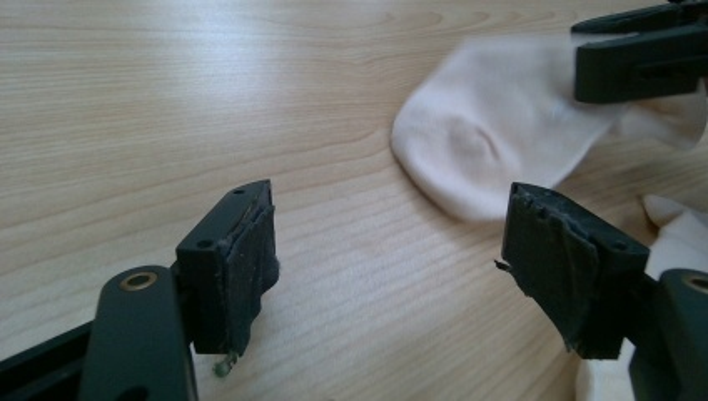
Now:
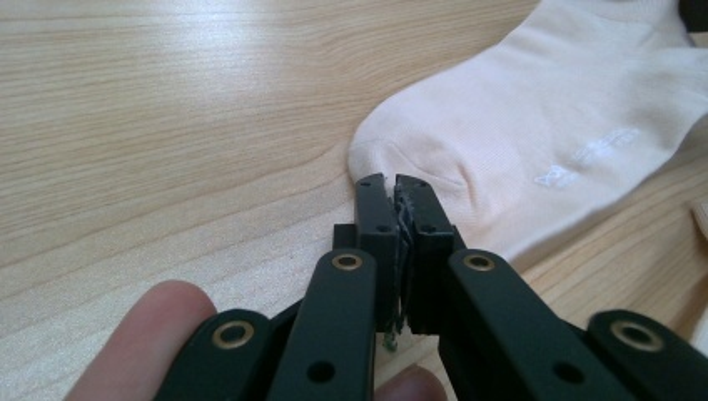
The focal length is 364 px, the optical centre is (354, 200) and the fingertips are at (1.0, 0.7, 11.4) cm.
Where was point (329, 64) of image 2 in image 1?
[369, 76]
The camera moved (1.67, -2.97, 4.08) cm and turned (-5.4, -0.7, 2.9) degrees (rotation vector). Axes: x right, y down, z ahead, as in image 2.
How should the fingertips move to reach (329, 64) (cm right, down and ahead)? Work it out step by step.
In image 1: (369, 76)
Lens distortion: small
Without the rotation = (369, 76) rotated by (5.4, 0.7, -2.9) degrees = (367, 36)
Shift in x = 367 - 329 = 38 px
Pixels from centre = 367 - 354 = 13 px
Depth = (focal length * move right - pixels from centre * move ahead) / shift = (364 * 1.67 - 13 * 4.08) / 38 = (607.88 - 53.04) / 38 = 554.84 / 38 = 14.6 cm
Right of the camera = (x - centre x) * depth / focal length = (329 - 354) * 14.6 / 364 = -1.0 cm
Down from the camera = (y - centre y) * depth / focal length = (64 - 200) * 14.6 / 364 = -5.5 cm
From the fingertips = (right, down, depth) - fingertips = (-1.0, -5.5, 14.6) - (1.0, 0.7, 11.4) = (-2.0, -6.2, 3.2) cm
Would the fingertips close on that exact spot? no
